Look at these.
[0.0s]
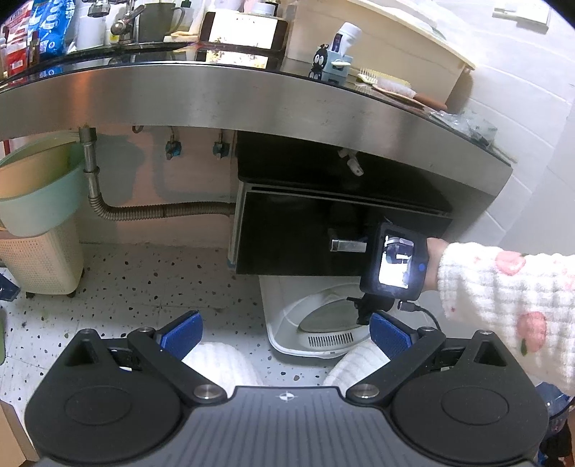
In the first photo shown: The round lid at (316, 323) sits 715mm from the camera.
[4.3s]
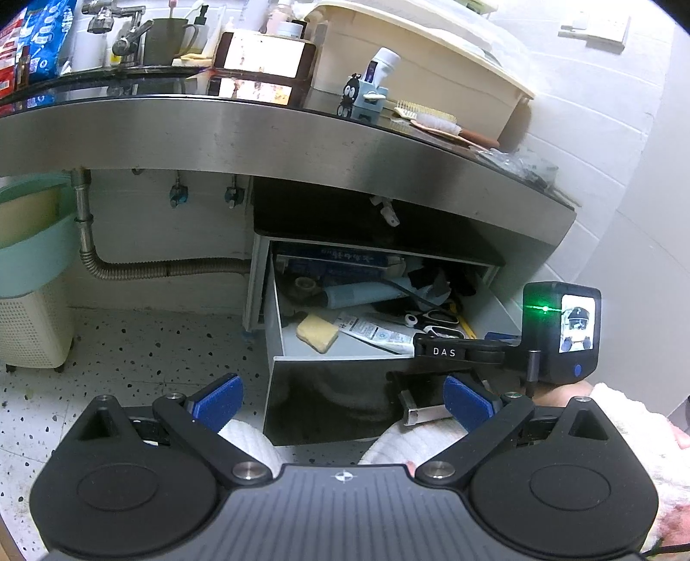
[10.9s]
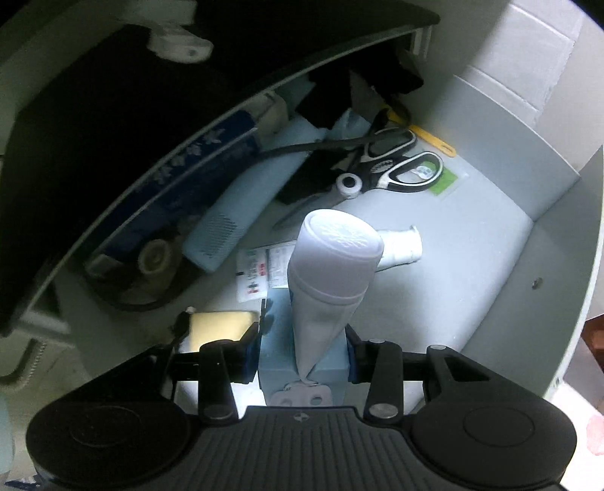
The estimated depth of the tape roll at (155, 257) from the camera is 207mm.
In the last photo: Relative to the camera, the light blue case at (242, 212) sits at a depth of 216mm.
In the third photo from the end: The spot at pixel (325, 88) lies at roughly 255mm from the camera.
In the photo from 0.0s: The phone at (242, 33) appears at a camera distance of 399mm.
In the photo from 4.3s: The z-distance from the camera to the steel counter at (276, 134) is 268mm.
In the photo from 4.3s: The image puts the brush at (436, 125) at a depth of 398mm.
